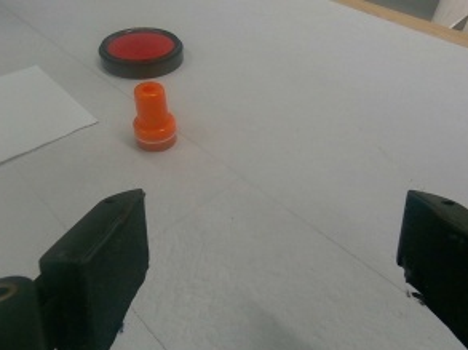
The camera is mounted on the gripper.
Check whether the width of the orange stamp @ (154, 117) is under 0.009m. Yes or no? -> no
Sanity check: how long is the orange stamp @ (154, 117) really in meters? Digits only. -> 0.041
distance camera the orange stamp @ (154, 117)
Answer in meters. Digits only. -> 0.203
